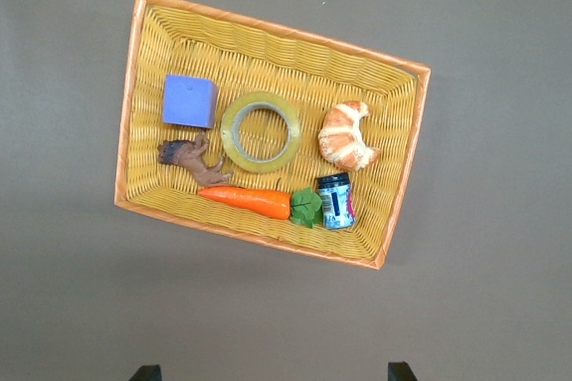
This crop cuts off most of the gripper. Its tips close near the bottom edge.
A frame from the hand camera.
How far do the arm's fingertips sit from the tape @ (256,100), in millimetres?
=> 444 millimetres
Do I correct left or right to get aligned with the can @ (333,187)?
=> Right
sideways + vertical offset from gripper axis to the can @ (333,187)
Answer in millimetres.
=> Right 60 millimetres, up 74 millimetres
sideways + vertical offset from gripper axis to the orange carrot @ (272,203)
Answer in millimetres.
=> Left 29 millimetres, up 51 millimetres
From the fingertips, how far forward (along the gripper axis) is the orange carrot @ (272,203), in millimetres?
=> 411 millimetres
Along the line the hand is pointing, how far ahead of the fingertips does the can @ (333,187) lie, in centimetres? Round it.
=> 40 centimetres
